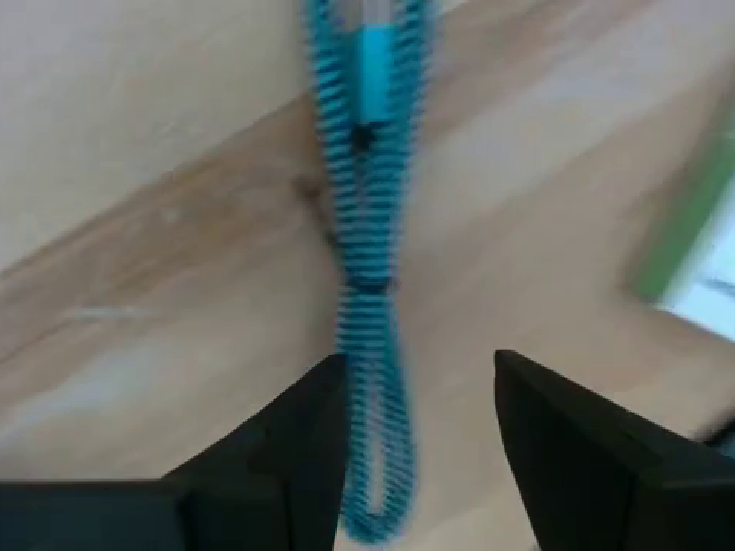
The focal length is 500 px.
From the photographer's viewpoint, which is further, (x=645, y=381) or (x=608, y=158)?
(x=645, y=381)

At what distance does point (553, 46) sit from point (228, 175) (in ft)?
0.262

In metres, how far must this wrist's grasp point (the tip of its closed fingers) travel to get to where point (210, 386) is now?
0.051

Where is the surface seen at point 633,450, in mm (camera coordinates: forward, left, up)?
(62, -34, -22)

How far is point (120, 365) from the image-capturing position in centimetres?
11.1

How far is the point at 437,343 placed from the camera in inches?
5.38

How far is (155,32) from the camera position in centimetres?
9.0

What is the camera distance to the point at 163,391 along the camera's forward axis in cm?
11.7

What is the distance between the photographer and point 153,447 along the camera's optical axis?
122mm

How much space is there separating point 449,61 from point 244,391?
9.1 cm

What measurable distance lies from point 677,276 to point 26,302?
0.158 m

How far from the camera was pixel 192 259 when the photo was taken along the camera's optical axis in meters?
0.108

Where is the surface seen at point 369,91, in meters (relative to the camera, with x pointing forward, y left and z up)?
(0.100, 0.000, 0.037)

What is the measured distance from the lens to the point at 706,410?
0.190m

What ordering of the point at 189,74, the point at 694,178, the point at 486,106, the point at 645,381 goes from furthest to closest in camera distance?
the point at 645,381
the point at 694,178
the point at 486,106
the point at 189,74

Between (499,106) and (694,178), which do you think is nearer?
(499,106)

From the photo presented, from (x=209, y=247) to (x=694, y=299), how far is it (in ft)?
0.433

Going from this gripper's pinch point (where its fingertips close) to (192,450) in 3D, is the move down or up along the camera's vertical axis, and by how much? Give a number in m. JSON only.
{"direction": "down", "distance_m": 0.024}

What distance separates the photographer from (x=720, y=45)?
129 millimetres

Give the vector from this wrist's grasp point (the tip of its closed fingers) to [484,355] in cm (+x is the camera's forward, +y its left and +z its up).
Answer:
(3.4, -2.3, -0.3)

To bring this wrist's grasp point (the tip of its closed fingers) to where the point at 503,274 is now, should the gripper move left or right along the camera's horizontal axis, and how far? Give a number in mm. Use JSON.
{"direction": "right", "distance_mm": 26}

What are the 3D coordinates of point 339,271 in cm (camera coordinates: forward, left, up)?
(11.9, 0.7, 0.1)

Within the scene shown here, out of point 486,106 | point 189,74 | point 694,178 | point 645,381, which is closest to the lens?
point 189,74

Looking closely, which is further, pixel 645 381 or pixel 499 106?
pixel 645 381

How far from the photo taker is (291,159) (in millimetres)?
106

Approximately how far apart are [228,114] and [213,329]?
48 mm

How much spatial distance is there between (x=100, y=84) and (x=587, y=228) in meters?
0.122
